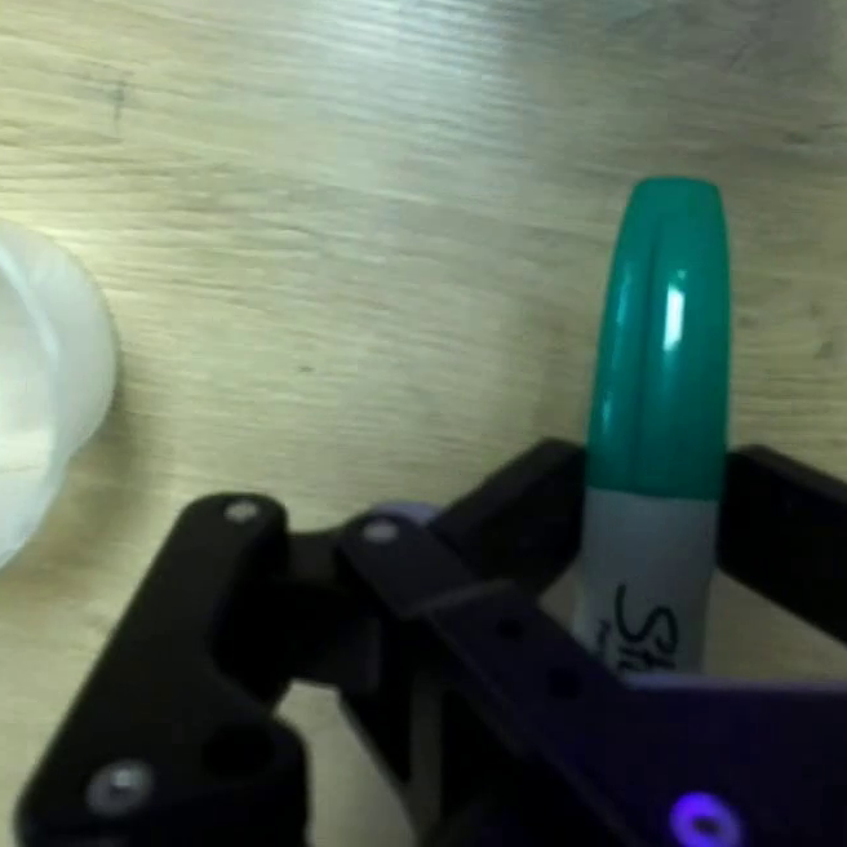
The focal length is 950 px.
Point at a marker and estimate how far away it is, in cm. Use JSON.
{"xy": [666, 322], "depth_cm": 14.4}
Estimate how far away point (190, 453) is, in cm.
30.9
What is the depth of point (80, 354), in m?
0.264
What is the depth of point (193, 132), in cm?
29.2
